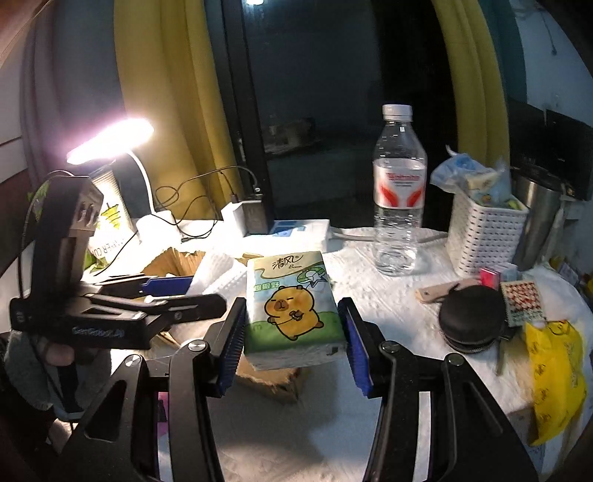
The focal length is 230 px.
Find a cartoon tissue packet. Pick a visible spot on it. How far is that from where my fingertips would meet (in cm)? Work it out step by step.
Where the fingertips would meet: at (295, 305), depth ≈ 12.9 cm
Cartoon tissue packet: at (293, 328), depth ≈ 9.7 cm
Forward = object depth - fingertip depth = 9.7 - 12.9 = -3.2 cm
Right of the fingertips ≈ -0.1 cm
Down from the fingertips ≈ 0.2 cm
Distance = √(forward² + right² + down²) = √((-3.2)² + (-0.1)² + 0.2²) = 3.2 cm
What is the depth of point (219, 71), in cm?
56.4
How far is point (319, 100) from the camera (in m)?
0.637
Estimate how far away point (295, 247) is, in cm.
37.6
